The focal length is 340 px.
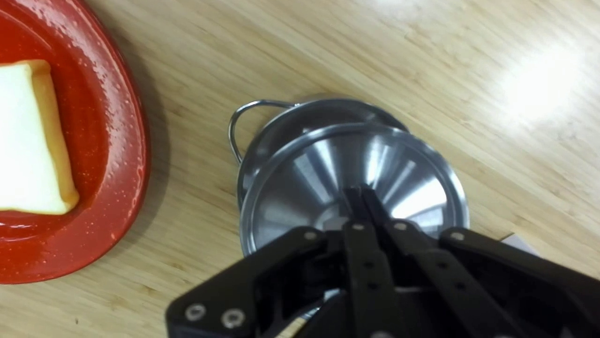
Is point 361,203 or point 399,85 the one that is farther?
point 399,85

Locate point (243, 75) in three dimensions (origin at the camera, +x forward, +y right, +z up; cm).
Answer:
(23.7, -3.9, 6.5)

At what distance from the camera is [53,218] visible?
0.272 meters

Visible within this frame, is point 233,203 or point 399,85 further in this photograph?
point 233,203

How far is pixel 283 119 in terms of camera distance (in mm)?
222

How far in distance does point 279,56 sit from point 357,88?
59mm

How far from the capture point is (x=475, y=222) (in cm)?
28.7

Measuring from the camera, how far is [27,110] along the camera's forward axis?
0.223m

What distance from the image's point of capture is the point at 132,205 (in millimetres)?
254

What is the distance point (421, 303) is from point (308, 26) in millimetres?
188

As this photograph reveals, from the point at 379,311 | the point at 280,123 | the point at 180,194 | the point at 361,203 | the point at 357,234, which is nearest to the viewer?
the point at 379,311

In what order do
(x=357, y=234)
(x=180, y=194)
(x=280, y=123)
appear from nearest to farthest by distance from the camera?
(x=357, y=234) → (x=280, y=123) → (x=180, y=194)

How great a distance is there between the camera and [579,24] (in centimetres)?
22.7

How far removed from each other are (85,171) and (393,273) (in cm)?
25.0

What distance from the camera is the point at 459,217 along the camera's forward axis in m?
0.179

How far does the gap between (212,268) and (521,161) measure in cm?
26.7

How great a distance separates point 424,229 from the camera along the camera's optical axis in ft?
0.585

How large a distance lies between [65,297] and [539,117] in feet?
1.382

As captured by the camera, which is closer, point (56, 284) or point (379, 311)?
point (379, 311)

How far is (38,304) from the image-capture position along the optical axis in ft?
1.035

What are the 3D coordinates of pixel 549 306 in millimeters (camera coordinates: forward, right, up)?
(97, 70, -38)

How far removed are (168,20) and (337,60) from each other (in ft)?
0.370

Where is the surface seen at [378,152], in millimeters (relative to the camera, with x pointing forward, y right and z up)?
(171, 39, 9)
